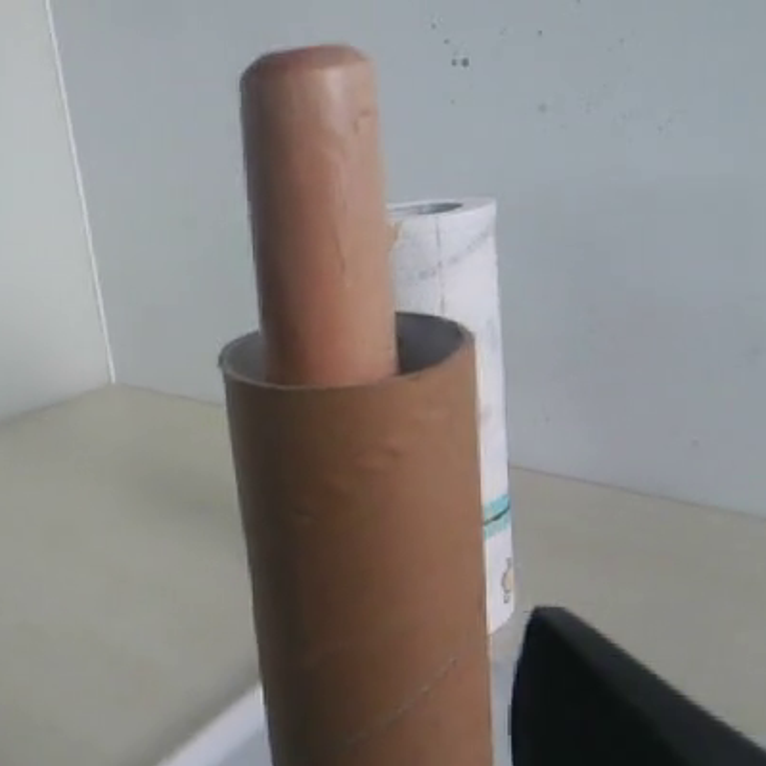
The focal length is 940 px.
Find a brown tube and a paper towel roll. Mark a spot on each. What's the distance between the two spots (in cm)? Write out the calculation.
Brown tube: pixel (311, 135), depth ≈ 15.8 cm
Paper towel roll: pixel (443, 253), depth ≈ 49.5 cm
Offset in the image plane ≈ 9.8 cm
Depth offset = 49.5 - 15.8 = 33.7 cm
Distance = √(offset in the image plane² + depth offset²) = √(9.8² + 33.7²) = 35.1 cm
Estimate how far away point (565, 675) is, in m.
0.102
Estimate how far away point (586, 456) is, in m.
0.735
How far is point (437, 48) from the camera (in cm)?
71.7
